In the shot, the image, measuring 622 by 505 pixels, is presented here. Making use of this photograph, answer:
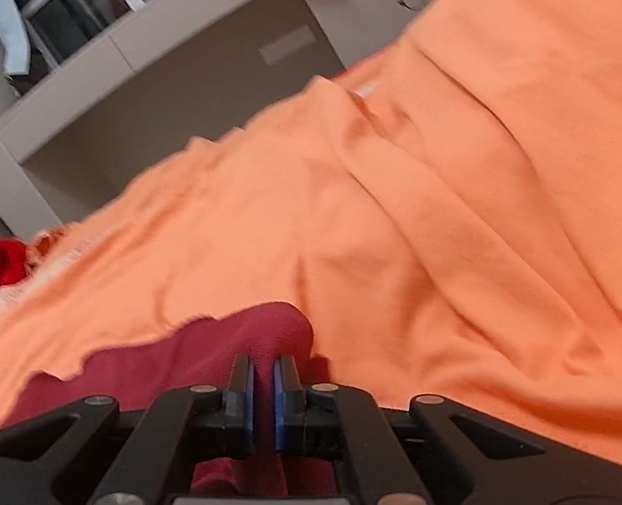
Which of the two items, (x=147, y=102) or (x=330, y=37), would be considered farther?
(x=147, y=102)

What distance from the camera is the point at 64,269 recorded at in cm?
60.8

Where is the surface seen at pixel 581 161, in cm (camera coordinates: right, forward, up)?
(14.7, 22.9, 4.8)

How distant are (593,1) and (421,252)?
20.4 centimetres

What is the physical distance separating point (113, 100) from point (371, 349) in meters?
2.24

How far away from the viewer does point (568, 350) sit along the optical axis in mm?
189

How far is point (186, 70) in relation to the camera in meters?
2.06

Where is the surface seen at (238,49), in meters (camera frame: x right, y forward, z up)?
(-0.312, 2.025, 0.921)

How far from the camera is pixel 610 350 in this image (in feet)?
0.60

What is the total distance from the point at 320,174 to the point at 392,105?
9.3 cm

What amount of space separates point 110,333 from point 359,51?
4.690 feet

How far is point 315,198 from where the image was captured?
0.35 m

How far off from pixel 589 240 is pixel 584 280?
0.02 metres

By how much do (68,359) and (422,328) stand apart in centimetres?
34.8

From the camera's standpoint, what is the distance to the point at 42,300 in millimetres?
591

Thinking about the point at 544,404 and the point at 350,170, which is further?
the point at 350,170

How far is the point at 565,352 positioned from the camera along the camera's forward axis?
190mm

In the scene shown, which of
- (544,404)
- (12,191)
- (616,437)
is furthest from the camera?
(12,191)

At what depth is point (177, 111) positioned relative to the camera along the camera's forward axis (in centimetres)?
216.4

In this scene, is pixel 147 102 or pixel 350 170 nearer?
pixel 350 170

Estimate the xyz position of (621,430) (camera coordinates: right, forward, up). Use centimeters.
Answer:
(10.9, 13.4, -6.0)

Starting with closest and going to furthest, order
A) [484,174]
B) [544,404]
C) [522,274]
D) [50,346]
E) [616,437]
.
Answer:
[616,437] → [544,404] → [522,274] → [484,174] → [50,346]

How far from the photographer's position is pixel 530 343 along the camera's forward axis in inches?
8.03
